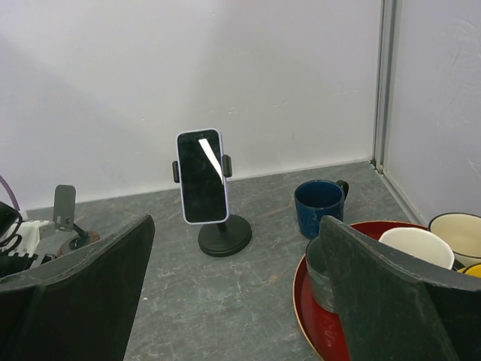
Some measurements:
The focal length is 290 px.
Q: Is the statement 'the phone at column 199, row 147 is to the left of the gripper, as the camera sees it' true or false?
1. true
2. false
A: 1
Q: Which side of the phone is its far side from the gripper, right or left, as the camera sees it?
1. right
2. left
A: 2
